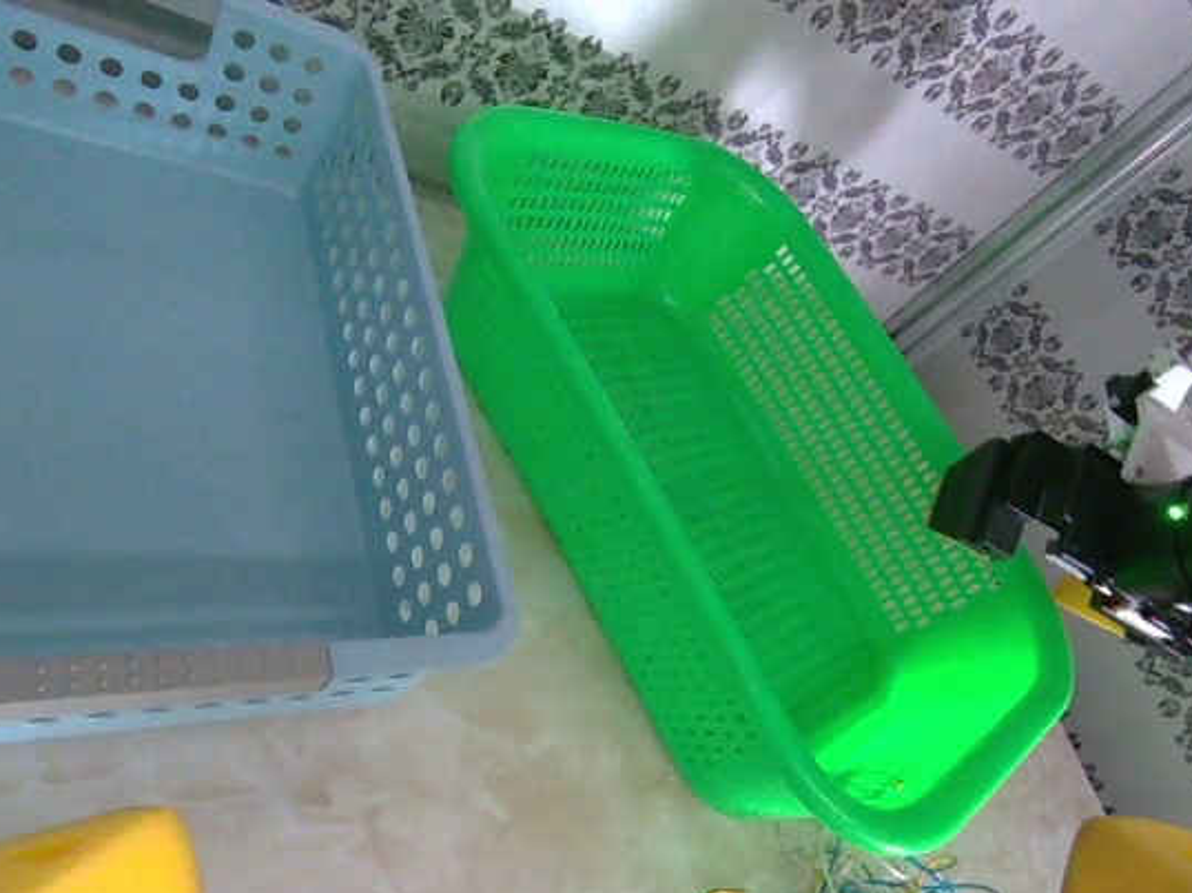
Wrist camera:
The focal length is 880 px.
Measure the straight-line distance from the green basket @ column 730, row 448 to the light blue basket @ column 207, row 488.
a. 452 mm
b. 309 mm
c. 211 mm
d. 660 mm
b. 309 mm
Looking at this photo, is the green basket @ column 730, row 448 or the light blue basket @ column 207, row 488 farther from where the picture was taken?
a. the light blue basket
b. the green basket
b. the green basket
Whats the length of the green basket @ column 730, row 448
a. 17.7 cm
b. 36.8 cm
b. 36.8 cm
